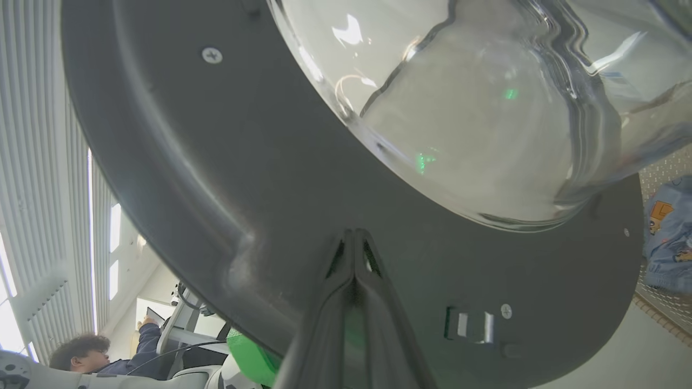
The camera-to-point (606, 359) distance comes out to 36.6 cm.
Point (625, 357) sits 34.8 cm from the camera.
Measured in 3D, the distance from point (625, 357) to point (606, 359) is 2.5 cm.
